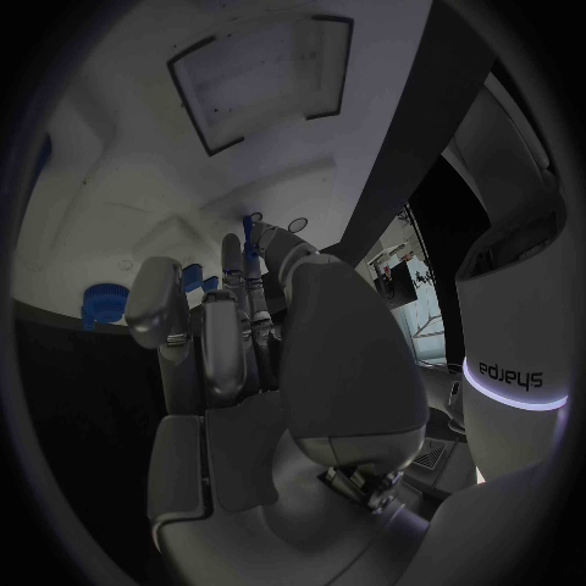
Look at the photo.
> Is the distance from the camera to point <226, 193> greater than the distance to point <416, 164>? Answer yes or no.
No.
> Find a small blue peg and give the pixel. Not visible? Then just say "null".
<247, 226>
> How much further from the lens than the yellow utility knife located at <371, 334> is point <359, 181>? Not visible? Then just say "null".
null
